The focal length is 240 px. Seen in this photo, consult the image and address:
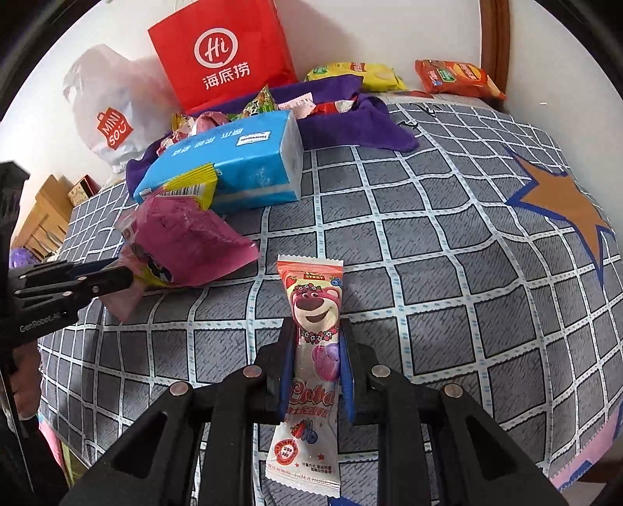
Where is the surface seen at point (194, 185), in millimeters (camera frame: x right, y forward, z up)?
(-91, 156, 59)

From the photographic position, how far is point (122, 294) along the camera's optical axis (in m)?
0.14

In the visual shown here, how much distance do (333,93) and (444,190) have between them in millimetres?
278

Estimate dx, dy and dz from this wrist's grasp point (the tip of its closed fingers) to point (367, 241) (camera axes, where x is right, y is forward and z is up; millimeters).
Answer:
(33, 31, 53)

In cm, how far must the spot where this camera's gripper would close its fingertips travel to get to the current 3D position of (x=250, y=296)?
4.8

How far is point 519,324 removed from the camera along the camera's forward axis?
0.329 feet

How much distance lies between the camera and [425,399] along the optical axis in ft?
0.21

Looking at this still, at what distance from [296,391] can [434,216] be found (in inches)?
5.88

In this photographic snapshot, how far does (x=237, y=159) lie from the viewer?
0.15 meters

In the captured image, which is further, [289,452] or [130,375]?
[130,375]

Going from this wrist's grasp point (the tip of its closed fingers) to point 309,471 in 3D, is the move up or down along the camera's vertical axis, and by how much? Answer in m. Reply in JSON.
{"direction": "down", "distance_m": 0.048}

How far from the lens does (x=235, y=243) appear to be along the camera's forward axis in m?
0.16

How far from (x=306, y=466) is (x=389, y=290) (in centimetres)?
10.2

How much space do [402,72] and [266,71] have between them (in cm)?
30.2

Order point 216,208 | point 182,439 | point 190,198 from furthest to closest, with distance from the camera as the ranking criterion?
point 216,208 > point 190,198 > point 182,439

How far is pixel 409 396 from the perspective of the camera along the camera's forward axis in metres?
0.06

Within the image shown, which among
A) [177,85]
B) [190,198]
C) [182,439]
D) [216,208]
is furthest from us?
[177,85]

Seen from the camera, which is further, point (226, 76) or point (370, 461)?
point (226, 76)

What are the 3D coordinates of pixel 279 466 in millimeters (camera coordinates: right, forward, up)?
(-16, 74, -85)

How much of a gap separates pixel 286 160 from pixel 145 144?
442 millimetres

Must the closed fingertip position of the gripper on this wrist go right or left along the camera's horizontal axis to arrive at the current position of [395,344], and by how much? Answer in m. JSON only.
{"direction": "right", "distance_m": 0.040}

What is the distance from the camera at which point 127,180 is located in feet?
0.84

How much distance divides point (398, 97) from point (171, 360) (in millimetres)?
456

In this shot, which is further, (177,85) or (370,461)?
(177,85)

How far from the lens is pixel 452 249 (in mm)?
144

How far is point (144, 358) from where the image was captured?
0.13 metres

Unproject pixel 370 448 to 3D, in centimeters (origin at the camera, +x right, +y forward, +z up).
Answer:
(2.7, 9.3, -9.3)
